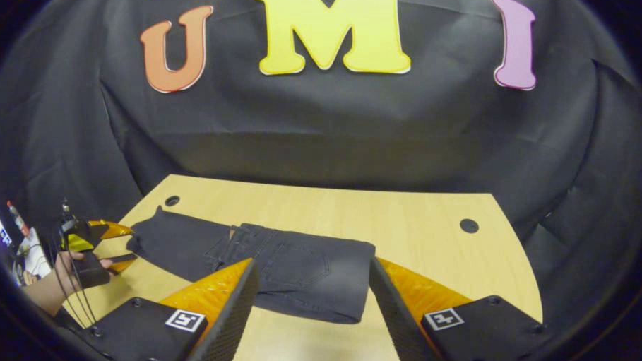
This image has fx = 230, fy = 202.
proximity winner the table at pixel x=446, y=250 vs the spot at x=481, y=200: The table at pixel x=446, y=250.
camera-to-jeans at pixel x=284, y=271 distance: 0.383 metres.
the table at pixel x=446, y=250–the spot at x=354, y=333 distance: 0.284 metres.
